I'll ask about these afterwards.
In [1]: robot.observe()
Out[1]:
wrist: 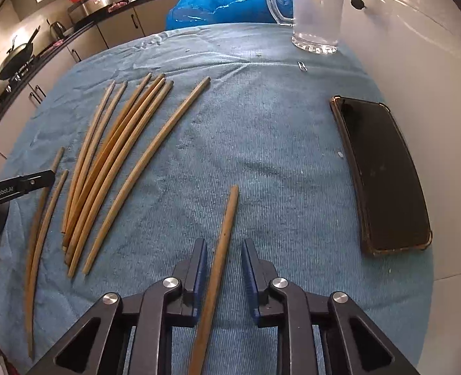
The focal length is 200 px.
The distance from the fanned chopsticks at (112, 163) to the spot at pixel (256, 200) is 14.2 cm.
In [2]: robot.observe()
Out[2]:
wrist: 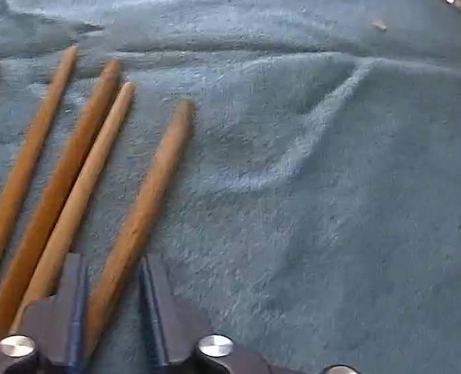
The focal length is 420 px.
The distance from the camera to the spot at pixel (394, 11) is 21.2 cm.
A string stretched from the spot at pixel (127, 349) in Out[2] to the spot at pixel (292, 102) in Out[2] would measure 11.4 cm.
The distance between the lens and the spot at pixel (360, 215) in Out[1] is 12.7 cm.
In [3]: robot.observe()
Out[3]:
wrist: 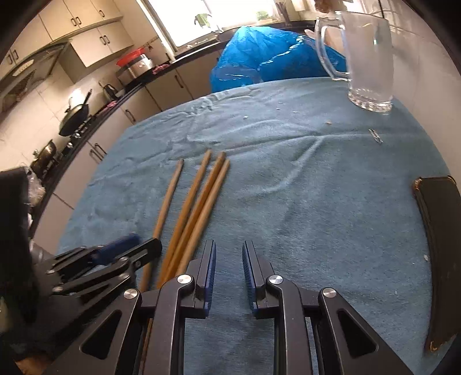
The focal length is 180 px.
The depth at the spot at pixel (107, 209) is 24.9 cm.
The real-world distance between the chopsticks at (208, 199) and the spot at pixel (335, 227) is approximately 11.8 cm.
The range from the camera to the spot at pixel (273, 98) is 25.4 cm.
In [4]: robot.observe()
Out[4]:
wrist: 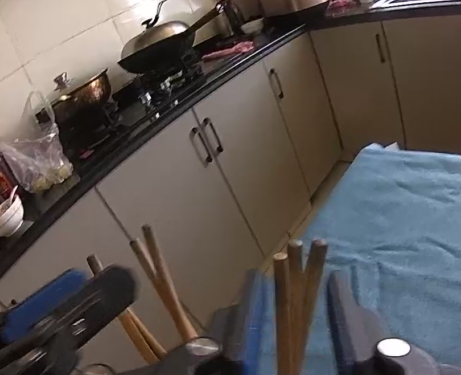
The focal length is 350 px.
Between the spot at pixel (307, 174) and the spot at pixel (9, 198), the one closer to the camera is the spot at pixel (9, 198).
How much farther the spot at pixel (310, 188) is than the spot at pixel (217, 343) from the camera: 151.7 cm.
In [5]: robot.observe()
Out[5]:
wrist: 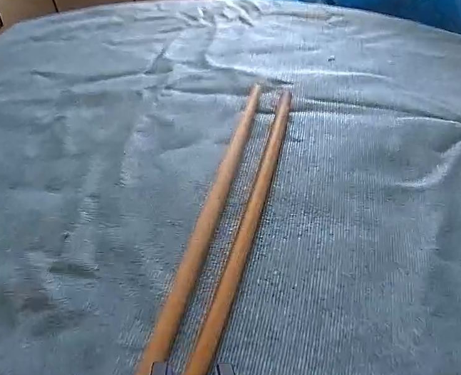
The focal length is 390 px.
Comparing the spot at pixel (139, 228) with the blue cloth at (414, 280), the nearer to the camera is the blue cloth at (414, 280).
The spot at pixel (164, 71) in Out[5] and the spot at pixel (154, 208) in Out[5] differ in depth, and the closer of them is the spot at pixel (154, 208) in Out[5].
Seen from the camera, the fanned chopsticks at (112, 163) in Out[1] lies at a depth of 17.2 cm.
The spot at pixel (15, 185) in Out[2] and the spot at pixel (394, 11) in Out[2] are 21.5 cm apart.
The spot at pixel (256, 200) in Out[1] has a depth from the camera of 14.2 cm.
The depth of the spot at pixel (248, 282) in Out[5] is 14.8 cm.
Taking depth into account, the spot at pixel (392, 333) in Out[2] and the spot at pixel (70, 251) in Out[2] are 11.2 cm apart.
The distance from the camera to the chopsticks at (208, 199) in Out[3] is 17.3 cm.
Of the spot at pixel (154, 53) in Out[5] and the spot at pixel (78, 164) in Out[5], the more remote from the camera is the spot at pixel (154, 53) in Out[5].
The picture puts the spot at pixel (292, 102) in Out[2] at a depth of 17.0 cm.
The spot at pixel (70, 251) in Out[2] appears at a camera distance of 13.0 cm.
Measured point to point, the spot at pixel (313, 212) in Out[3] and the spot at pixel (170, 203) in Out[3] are 15.1 cm apart.
